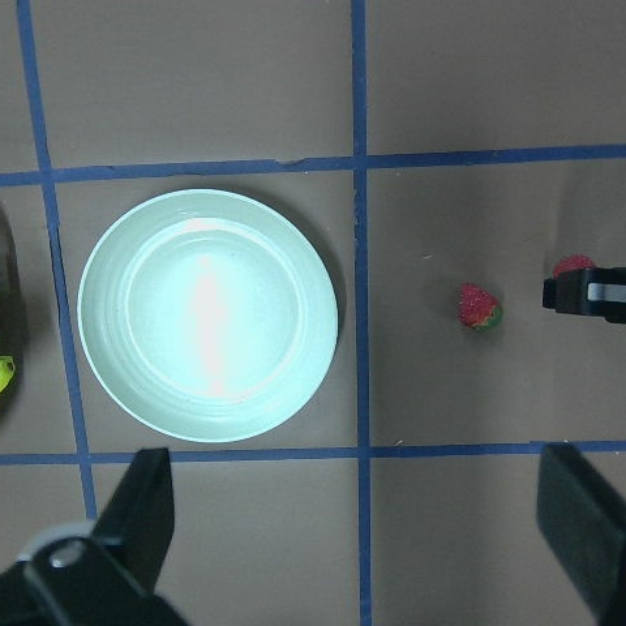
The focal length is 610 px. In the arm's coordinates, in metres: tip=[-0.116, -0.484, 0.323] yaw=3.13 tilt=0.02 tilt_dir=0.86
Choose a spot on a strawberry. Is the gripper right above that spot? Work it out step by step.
Strawberry: pixel (480, 312)
Spot straight below the gripper: (339, 269)
Error right in the image ≈ 0.103 m
Error up in the image ≈ -0.029 m
Image right, in the arm's axes = (cos(yaw), sin(yaw)) = (cos(3.13), sin(3.13)) = (-1.000, 0.012)
Image up, in the arm's axes = (-sin(yaw), cos(yaw)) = (-0.012, -1.000)
Move = error right · image right + error up · image up = 0.103 · (-1.000, 0.012) + (-0.029) · (-0.012, -1.000) = (-0.103, 0.030) m
Goal = tip + move = (-0.116, -0.484) + (-0.103, 0.030) = (-0.219, -0.454) m
Length of the move = √((-0.103)² + 0.030²) = 0.107 m
Lined up (within 0.02 m)? 0.107 ≥ 0.02, so no
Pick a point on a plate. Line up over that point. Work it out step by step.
Plate: pixel (209, 307)
Spot straight below the gripper: (339, 269)
Error right in the image ≈ -0.102 m
Error up in the image ≈ -0.027 m
Image right, in the arm's axes = (cos(yaw), sin(yaw)) = (cos(3.13), sin(3.13)) = (-1.000, 0.012)
Image up, in the arm's axes = (-sin(yaw), cos(yaw)) = (-0.012, -1.000)
Move = error right · image right + error up · image up = -0.102 · (-1.000, 0.012) + (-0.027) · (-0.012, -1.000) = (0.102, 0.026) m
Goal = tip + move = (-0.116, -0.484) + (0.102, 0.026) = (-0.014, -0.458) m
Length of the move = √(0.102² + 0.026²) = 0.105 m
Already lined up (within 0.02 m)? 0.105 ≥ 0.02, so no
